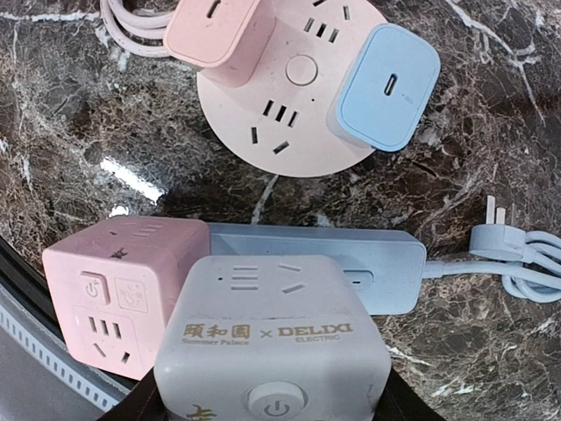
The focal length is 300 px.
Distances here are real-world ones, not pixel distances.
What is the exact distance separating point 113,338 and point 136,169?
0.355ft

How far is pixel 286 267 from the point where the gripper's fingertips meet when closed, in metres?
0.034

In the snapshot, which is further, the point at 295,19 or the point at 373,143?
the point at 295,19

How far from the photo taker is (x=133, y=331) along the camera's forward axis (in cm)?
10.1

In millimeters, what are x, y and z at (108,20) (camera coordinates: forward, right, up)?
(147, -106, 123)

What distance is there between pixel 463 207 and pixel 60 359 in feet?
1.220

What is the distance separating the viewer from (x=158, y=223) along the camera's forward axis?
0.138m

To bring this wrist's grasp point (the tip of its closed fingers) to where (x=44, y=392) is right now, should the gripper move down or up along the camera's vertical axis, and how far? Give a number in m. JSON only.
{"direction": "down", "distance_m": 0.176}

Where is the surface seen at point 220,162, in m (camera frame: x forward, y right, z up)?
(0.170, -0.030, 0.028)

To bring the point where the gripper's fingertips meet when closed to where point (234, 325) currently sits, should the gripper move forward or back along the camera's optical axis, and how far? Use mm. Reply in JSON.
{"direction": "back", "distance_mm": 26}

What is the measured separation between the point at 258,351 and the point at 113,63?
0.190 metres

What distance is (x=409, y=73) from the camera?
0.085 metres

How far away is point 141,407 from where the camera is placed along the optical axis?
61 millimetres

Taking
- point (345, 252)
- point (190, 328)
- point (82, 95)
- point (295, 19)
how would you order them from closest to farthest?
point (190, 328) < point (295, 19) < point (345, 252) < point (82, 95)

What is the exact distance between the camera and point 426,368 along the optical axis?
19.0 cm

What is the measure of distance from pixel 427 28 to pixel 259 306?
17.4 cm

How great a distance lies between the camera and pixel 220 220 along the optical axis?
178 millimetres

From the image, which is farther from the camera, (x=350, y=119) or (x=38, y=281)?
(x=38, y=281)

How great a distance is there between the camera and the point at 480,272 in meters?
0.152

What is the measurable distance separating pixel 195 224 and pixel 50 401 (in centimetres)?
36.0

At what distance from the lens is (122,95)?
16.5cm

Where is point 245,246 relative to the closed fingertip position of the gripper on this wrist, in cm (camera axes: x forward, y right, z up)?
(5.7, -1.4, 3.4)

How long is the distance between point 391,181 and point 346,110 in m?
0.086

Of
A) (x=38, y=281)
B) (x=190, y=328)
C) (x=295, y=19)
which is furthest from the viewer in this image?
(x=38, y=281)

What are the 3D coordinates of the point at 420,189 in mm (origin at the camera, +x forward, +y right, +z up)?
(162, 87, 13)

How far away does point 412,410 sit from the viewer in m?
0.061

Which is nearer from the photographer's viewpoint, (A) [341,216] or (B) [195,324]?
(B) [195,324]
